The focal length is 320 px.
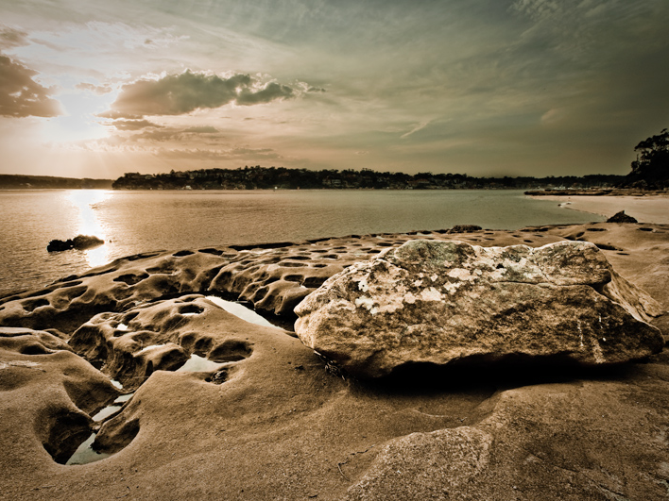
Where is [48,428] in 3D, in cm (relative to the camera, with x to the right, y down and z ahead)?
(-319, 199, 342)

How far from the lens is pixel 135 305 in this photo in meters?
8.38

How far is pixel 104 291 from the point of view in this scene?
28.9 feet

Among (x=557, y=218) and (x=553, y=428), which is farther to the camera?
(x=557, y=218)

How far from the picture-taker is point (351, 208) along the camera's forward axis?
164ft

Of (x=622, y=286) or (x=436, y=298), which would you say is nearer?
(x=436, y=298)

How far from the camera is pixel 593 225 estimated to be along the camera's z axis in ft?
55.8

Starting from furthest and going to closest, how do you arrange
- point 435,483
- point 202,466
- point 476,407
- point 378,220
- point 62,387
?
point 378,220
point 62,387
point 476,407
point 202,466
point 435,483

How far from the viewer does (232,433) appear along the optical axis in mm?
3284

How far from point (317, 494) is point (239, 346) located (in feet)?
11.1

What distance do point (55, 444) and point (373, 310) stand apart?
12.7 feet

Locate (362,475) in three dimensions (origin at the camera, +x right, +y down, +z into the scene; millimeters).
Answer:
(215, 1776, 2516)

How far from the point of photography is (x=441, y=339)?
386 cm

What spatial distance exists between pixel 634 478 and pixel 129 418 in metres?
4.74

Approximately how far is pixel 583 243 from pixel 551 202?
236ft

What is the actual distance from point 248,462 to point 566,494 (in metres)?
2.42

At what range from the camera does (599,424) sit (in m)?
2.87

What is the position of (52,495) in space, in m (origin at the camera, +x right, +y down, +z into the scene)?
(-2.30, 2.00, 2.50)

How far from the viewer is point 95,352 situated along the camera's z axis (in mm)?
6106

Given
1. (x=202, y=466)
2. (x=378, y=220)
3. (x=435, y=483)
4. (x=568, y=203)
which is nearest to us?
(x=435, y=483)

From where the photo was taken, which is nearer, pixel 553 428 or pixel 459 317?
pixel 553 428

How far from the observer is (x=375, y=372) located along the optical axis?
12.6ft

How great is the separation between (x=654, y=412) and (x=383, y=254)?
315 cm
